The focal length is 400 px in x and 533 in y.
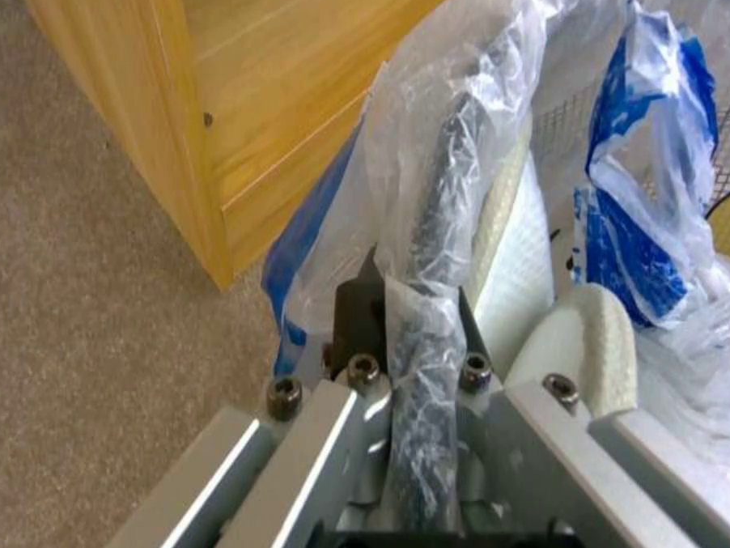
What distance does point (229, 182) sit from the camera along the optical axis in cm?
33.0

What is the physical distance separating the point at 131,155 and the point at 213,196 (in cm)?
18.0

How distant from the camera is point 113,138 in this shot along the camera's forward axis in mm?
444

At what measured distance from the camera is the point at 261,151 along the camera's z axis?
349 mm

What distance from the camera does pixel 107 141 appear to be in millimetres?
441

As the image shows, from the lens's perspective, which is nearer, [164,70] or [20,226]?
[164,70]

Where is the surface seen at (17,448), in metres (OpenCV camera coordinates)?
(-0.289, 0.109, 0.316)

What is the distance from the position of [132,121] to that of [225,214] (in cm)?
11.1

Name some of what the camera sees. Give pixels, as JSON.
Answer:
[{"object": "blue-and-white plastic bag", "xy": [641, 209]}, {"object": "trash bin", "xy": [443, 185]}, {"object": "white slipper", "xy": [576, 339]}]

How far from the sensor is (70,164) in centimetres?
42.3

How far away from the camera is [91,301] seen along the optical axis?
1.219 feet

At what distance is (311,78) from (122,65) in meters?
0.168

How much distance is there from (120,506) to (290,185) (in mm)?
253

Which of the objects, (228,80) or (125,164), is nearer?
(228,80)

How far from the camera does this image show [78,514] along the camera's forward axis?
30.6 cm

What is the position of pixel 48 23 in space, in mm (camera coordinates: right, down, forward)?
(-355, -210, 428)

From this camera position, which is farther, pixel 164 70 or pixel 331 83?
pixel 331 83

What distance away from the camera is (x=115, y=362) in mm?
355
